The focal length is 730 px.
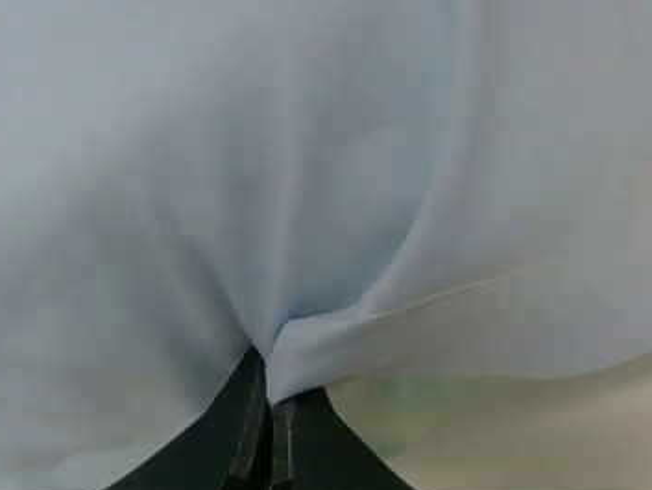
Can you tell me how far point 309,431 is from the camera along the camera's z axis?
97 millimetres

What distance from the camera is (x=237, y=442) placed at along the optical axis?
3.73 inches

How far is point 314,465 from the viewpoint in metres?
0.085

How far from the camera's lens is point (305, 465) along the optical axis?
86 millimetres
